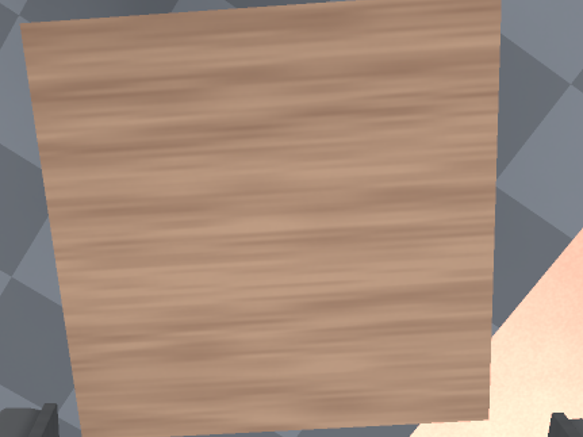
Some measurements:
Operator: How far is the block at 273,213 from me, looking through this camera? (in cm) Number only.
Robot: 8.8
Operator: How far off is pixel 537,309 from whoever took this picture? (in cm) Number only.
Robot: 15.5
Operator: Please estimate how far the block at 273,213 lies from pixel 509,234. (in cm) Number only.
Robot: 7.8
